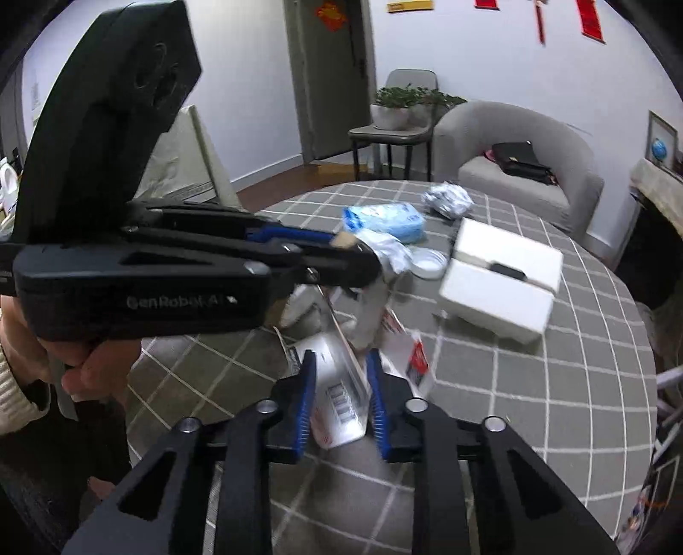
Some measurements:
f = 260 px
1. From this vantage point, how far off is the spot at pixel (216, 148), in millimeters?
roughly 1654 millimeters
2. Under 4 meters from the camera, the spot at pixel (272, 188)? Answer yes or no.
yes
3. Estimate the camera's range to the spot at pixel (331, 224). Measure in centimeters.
roughly 28.3 centimeters
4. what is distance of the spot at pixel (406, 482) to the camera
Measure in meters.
roughly 0.099 meters
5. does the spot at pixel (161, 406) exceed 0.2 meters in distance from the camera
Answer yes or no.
no
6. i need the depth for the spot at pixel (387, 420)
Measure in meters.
roughly 0.078 meters
